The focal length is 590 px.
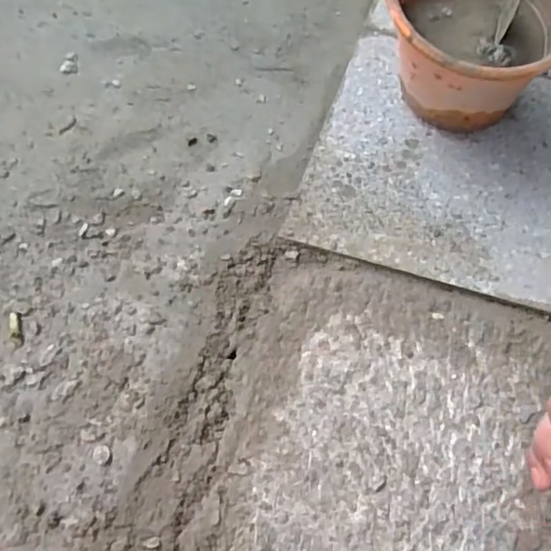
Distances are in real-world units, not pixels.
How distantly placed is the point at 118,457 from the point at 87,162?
0.38 metres

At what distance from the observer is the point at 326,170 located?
77.0 cm

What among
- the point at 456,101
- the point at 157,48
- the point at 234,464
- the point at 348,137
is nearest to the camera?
the point at 234,464

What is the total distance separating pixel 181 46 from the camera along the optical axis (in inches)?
34.90

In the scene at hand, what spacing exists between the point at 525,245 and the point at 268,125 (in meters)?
0.37

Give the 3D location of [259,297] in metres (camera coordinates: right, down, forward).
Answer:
(-0.016, 0.026, 0.698)

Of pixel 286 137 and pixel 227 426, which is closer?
pixel 227 426

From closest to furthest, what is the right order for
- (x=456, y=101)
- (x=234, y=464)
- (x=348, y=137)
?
(x=234, y=464)
(x=456, y=101)
(x=348, y=137)

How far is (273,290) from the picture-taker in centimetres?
70.4

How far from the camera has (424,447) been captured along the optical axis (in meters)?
0.61

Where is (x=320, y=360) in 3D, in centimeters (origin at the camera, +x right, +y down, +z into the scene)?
(5.2, 9.5, 66.1)

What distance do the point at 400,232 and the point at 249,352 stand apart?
238mm

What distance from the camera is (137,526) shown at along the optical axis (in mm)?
586

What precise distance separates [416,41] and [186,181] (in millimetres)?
329

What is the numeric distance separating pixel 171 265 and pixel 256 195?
0.14 m

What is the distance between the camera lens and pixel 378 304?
69.0 cm

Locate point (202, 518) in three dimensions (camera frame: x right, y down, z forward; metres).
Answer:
(-0.068, 0.237, 0.591)

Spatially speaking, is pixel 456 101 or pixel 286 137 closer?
pixel 456 101

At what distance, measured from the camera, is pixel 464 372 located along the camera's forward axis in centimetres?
64.8

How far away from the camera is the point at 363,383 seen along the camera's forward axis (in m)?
0.65

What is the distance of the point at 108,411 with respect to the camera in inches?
25.14

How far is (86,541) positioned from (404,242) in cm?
46.2

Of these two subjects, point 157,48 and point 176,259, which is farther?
point 157,48
